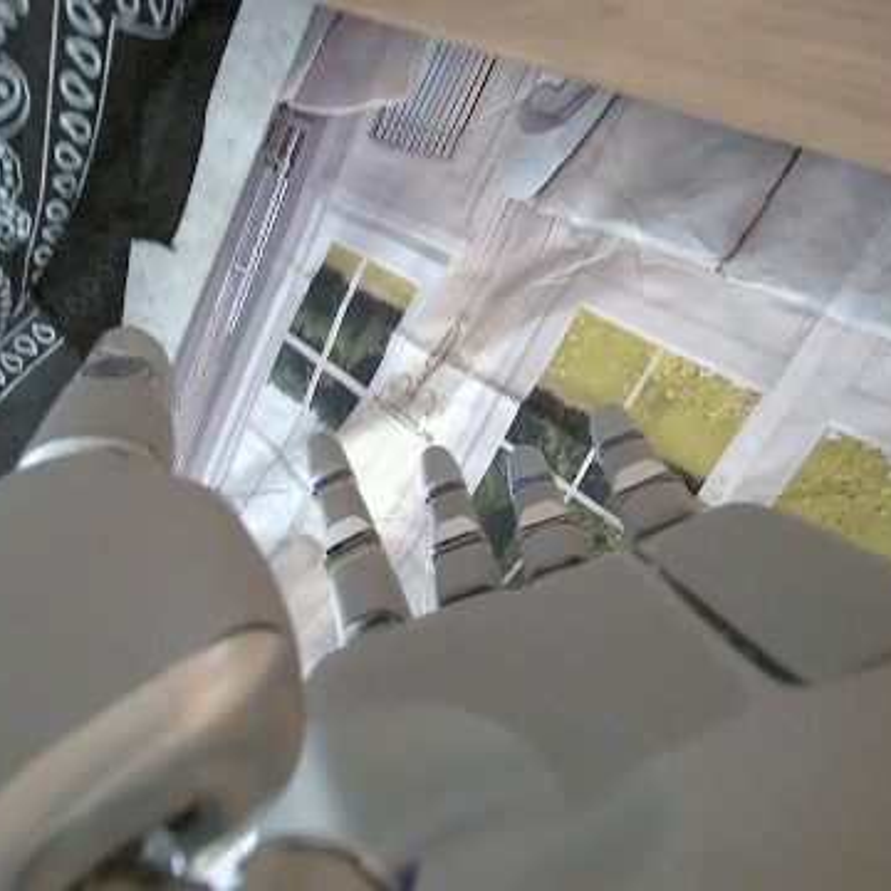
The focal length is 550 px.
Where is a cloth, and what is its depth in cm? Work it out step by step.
Pixel: (667, 181)
Edge pixels: (578, 150), (761, 211)
Size in pixels = √((761 − 578)² + (211 − 150)²) = 193 px
Actual size ≈ 16.6 cm
Depth = focal length × actual size ÷ size in pixels = 550 × 16.6 ÷ 193 = 47.3 cm
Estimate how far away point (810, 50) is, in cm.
32.3
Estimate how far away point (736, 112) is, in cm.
40.5
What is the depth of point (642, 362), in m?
0.44
